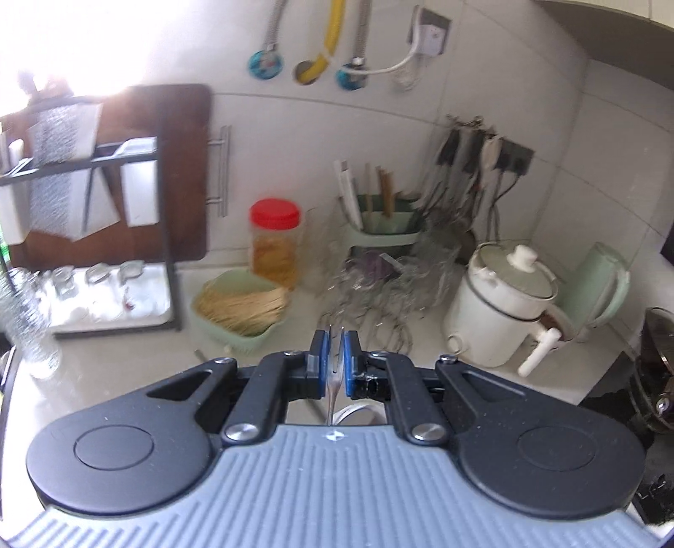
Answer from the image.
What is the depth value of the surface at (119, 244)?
43.6cm
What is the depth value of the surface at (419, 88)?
55.7cm
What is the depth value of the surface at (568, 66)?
63.1cm
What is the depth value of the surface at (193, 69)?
39.8cm
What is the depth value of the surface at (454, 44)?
51.4cm
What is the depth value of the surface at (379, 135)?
59.4cm
